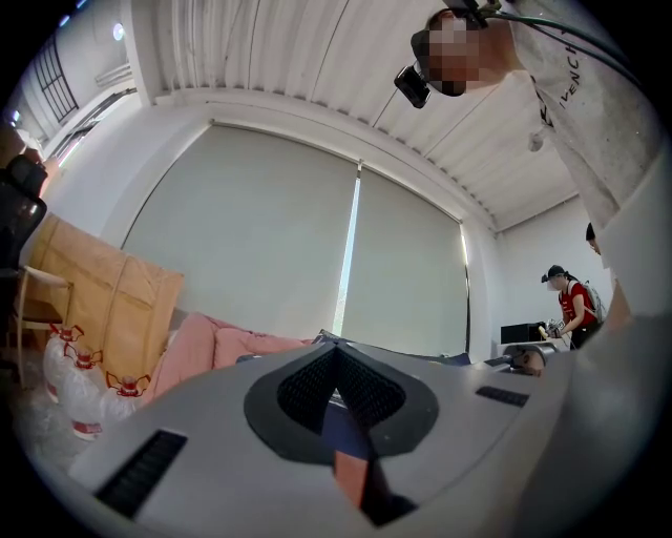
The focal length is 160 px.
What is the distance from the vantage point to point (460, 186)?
1675 mm

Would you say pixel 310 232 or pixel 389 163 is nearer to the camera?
pixel 310 232

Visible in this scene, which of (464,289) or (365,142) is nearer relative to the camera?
(365,142)

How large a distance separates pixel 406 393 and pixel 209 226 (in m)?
1.215

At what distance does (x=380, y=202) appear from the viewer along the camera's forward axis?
1.412 m

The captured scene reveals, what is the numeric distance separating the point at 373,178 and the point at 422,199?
2.360 feet

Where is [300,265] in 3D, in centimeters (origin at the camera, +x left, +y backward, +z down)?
(20.9, -100.5, -1.0)

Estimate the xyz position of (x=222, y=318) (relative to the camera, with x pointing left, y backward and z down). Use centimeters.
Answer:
(63.1, -76.9, 29.7)

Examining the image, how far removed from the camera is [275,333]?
84.6 centimetres

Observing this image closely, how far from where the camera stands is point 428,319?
124.4 centimetres

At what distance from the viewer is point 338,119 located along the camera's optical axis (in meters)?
1.203

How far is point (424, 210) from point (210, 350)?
83.93 inches

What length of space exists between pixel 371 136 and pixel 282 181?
1014 millimetres

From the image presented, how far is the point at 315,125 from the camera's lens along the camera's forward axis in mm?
1224

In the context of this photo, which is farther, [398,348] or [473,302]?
[473,302]

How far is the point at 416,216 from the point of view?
5.066 feet

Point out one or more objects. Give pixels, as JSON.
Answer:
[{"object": "person", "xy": [572, 306]}]

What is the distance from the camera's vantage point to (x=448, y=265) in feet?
5.078
